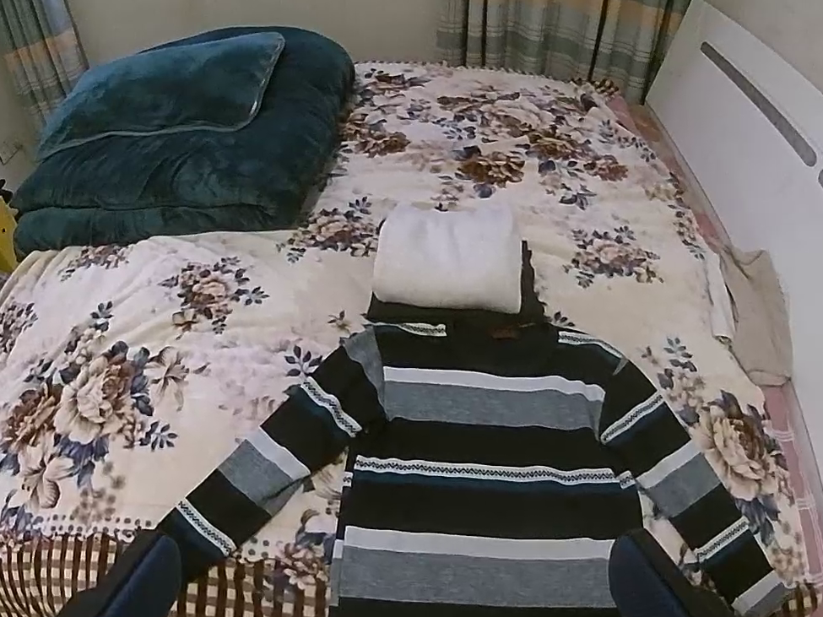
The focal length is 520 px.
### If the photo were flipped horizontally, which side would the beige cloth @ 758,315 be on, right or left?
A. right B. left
B

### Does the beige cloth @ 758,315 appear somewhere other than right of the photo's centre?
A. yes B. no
B

